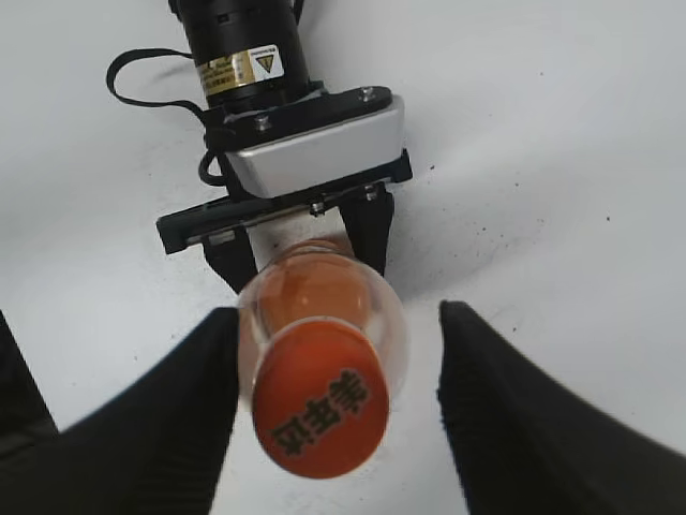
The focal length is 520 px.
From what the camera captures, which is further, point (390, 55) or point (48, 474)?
point (390, 55)

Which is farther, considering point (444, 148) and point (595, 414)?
point (444, 148)

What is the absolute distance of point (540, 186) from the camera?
0.342 metres

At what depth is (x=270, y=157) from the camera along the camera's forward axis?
19.6 centimetres

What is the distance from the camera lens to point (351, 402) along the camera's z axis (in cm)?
10.5

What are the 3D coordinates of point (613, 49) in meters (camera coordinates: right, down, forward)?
(0.172, -0.120, 0.340)

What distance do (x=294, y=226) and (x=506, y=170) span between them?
143 mm

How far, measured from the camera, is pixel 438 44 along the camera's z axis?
344mm

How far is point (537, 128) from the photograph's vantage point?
0.342 meters

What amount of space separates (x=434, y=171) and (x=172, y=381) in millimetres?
280

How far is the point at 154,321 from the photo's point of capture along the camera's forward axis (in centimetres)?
34.8

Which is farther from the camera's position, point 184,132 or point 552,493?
point 184,132

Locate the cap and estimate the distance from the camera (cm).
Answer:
(319,412), 10.5 cm

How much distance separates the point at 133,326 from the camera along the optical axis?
0.348 metres

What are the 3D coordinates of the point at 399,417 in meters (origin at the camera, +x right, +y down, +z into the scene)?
(0.035, 0.117, 0.343)

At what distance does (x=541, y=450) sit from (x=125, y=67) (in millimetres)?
358

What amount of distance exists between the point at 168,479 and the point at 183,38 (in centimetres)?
32.9

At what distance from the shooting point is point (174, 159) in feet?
1.142
